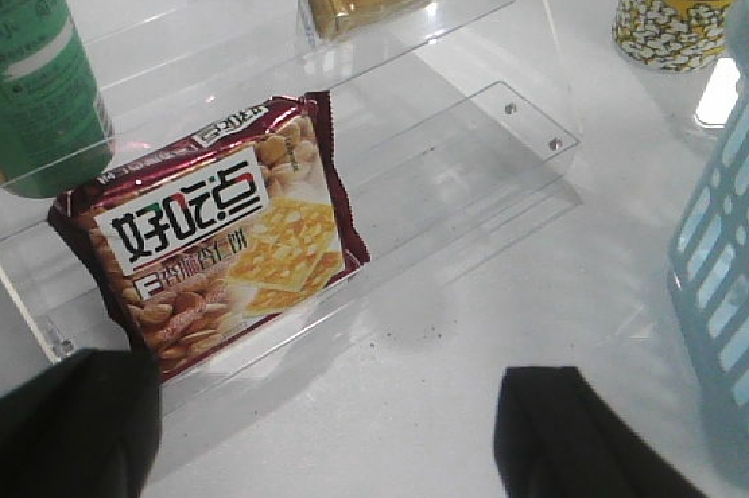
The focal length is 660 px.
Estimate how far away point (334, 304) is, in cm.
41.0
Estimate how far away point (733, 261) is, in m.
0.34
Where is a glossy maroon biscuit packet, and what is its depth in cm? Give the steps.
Pixel: (222, 228)
Endpoints: (102, 293), (338, 178)
Span in pixels = √((338 − 102)² + (293 − 178)²) = 263 px
True span ≈ 13.5 cm
Depth = focal length × true span ÷ span in pixels = 660 × 13.5 ÷ 263 = 33.9 cm
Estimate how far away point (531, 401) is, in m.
0.10
